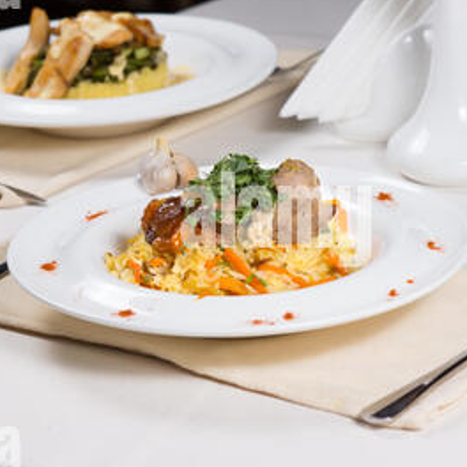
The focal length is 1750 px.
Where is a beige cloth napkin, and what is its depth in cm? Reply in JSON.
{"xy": [319, 352], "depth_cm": 104.8}
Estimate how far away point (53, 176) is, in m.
1.362
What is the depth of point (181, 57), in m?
1.612
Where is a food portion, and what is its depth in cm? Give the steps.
Location: (239, 234)
Opposite edges: (105, 255), (347, 220)
Apparent size = √((347 - 105)² + (255 - 220)²) = 245 px
Actual size ≈ 15.4 cm
Depth = focal length · actual size / apparent size = 1750 · 15.4 / 245 = 110.0 cm
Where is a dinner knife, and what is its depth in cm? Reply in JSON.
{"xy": [457, 363], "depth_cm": 101.7}
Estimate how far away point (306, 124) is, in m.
1.472
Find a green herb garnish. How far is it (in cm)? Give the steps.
Location: (237, 183)
Opposite edges: (193, 181), (276, 195)
Apparent size = √((276 - 193)² + (195 - 181)²) = 84 px
Actual size ≈ 5.4 cm
Depth = focal length · actual size / apparent size = 1750 · 5.4 / 84 = 112.5 cm
